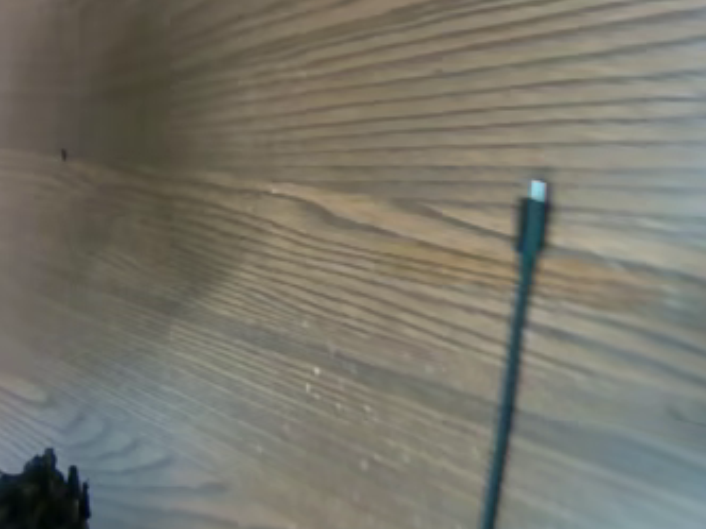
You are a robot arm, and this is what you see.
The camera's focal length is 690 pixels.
point [320, 228] z distance from camera: 32.2 cm
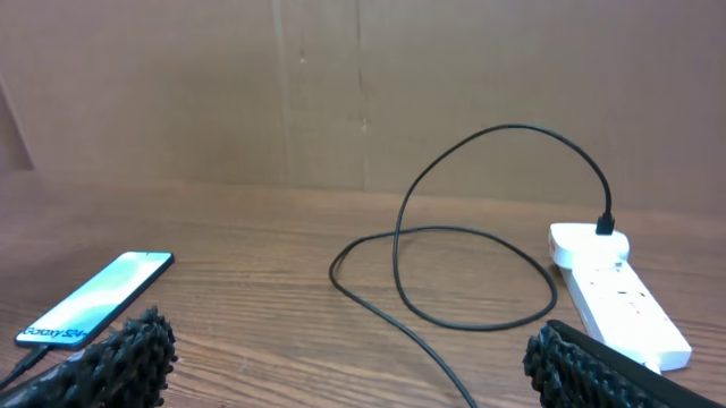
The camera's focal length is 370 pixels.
the brown cardboard wall @ [363, 92] z distance from camera: 60.4 cm
